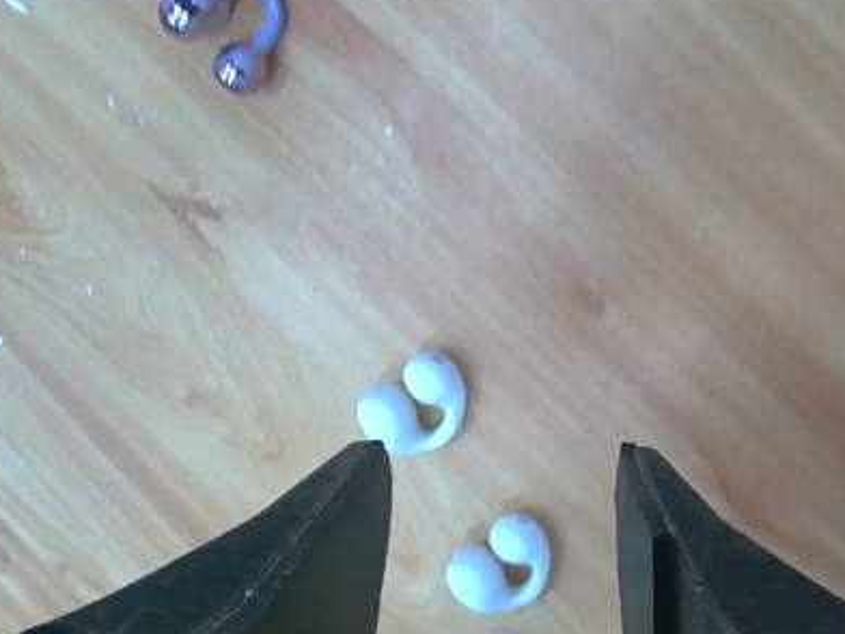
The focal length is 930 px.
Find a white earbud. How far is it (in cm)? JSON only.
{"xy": [481, 591], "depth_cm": 23.5}
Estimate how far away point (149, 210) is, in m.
0.252
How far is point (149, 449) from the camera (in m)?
0.272
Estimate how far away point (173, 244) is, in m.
0.252
